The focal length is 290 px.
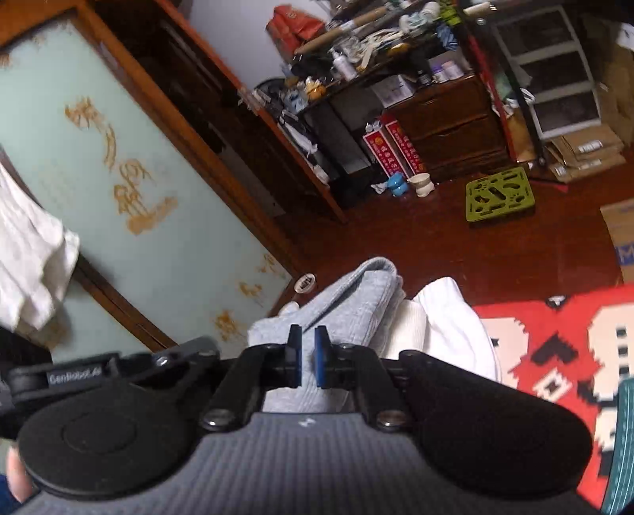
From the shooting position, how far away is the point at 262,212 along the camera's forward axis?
1454mm

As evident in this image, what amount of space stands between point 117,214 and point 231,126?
1495 millimetres

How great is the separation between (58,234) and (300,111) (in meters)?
1.428

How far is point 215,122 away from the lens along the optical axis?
2.250m

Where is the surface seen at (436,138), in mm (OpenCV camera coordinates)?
(647, -603, 1264)

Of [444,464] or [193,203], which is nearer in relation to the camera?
[444,464]

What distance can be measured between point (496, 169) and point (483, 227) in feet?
1.257

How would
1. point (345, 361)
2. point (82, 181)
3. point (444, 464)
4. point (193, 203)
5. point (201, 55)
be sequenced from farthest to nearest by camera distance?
1. point (201, 55)
2. point (193, 203)
3. point (82, 181)
4. point (345, 361)
5. point (444, 464)

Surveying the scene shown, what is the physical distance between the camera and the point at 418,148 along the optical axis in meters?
1.382

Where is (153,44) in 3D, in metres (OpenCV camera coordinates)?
(-1.325, -1.875, 1.787)

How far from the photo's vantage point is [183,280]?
119.2 centimetres

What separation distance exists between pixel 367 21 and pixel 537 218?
49.26 inches

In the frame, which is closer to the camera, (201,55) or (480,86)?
(480,86)

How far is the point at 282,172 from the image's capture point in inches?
88.19

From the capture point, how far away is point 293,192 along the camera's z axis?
231.5cm

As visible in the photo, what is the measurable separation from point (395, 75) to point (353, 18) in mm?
439

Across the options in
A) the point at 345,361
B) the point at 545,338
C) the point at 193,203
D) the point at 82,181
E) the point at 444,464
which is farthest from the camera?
the point at 193,203

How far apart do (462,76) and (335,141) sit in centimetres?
115.5

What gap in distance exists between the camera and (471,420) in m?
0.049

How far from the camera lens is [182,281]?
1191 millimetres

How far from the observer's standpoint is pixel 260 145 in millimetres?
2184

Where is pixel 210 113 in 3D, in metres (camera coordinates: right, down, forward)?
(-0.812, -1.247, 2.192)

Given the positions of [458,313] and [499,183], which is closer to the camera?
[458,313]
